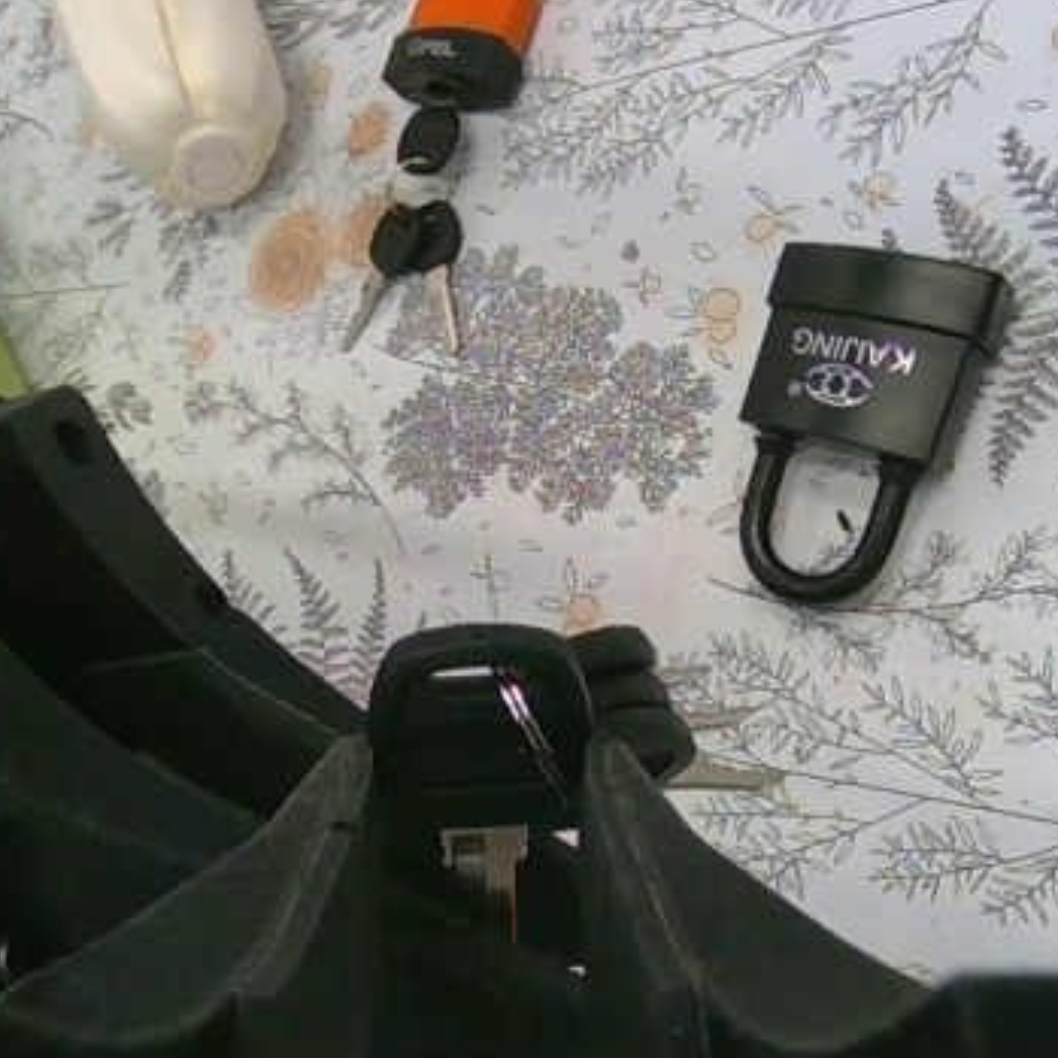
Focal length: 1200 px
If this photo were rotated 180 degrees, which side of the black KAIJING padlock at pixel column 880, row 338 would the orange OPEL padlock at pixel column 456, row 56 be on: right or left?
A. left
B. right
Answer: B. right
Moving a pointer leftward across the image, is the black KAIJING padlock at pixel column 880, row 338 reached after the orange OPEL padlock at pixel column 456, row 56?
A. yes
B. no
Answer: B. no
